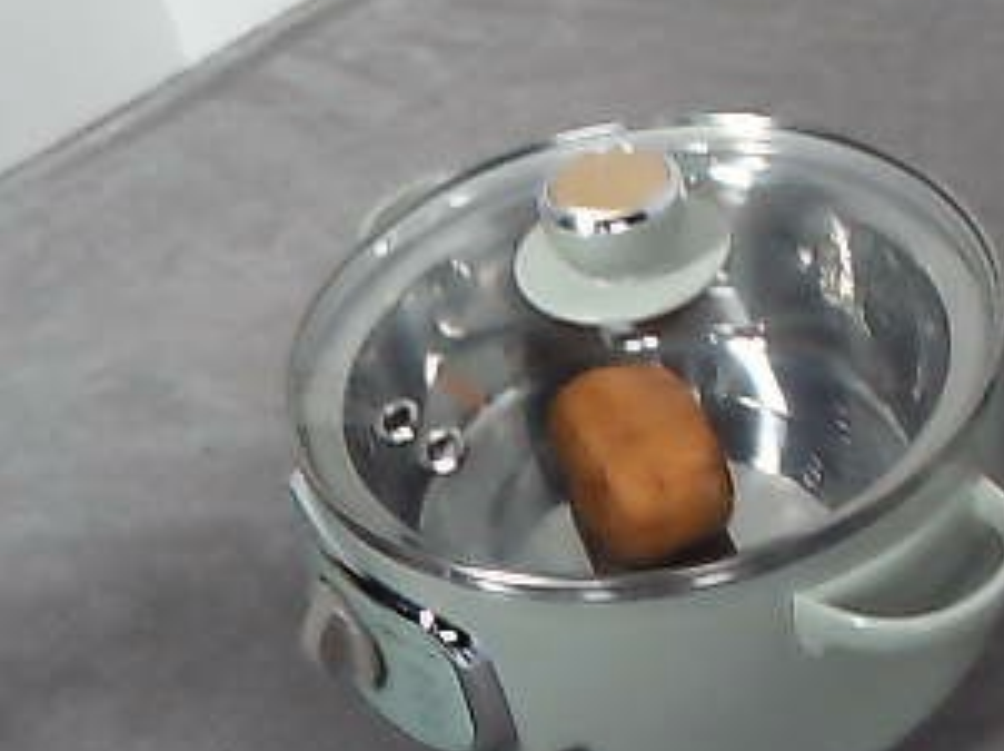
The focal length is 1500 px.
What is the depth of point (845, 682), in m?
0.45
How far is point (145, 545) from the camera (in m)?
0.67
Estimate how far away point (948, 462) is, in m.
0.44
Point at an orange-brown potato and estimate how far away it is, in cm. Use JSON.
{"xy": [648, 482], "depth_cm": 51.0}
